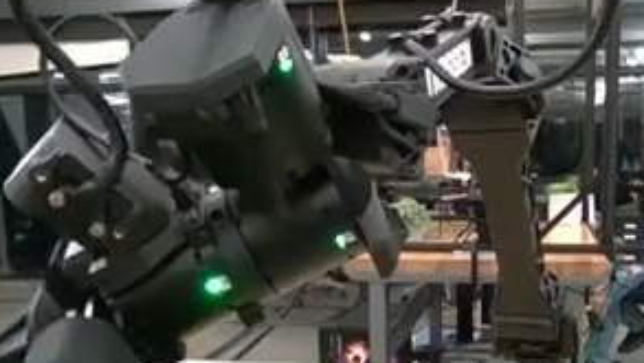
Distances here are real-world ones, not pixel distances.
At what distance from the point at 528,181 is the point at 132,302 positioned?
15.50 inches

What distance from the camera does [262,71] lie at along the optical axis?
27.1 cm

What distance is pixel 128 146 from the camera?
0.983ft

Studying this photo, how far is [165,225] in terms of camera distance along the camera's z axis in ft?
1.04

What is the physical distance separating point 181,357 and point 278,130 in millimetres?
126

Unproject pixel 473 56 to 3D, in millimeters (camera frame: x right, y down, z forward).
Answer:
(108, -88, 506)

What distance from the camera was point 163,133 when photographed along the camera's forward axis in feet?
0.94

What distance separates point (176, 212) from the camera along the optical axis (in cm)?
32.0

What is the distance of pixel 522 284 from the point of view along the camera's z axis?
2.168ft

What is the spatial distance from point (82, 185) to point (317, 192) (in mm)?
93

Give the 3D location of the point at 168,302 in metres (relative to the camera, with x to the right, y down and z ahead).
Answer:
(-0.066, 0.053, 0.318)

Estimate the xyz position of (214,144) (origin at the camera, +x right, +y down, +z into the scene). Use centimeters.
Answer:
(-4.0, -1.4, 28.7)

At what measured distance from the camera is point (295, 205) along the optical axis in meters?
0.31

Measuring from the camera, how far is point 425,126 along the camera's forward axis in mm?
354

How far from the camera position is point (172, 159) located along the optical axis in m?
0.30
